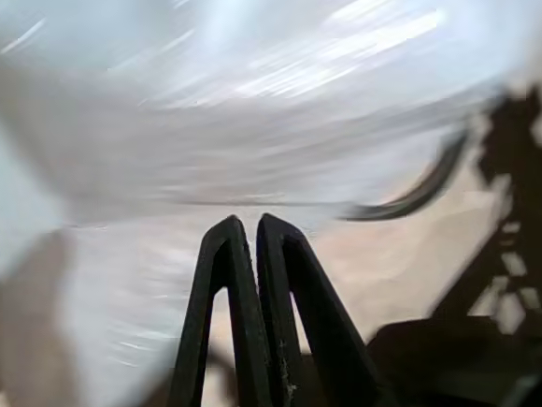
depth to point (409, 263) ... 0.64 meters
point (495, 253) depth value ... 0.71 meters
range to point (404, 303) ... 0.63 meters
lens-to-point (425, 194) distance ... 0.63 meters
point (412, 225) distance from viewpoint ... 0.63 meters
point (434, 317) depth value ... 0.66 meters
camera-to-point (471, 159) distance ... 0.68 meters
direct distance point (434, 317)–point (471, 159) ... 0.17 meters
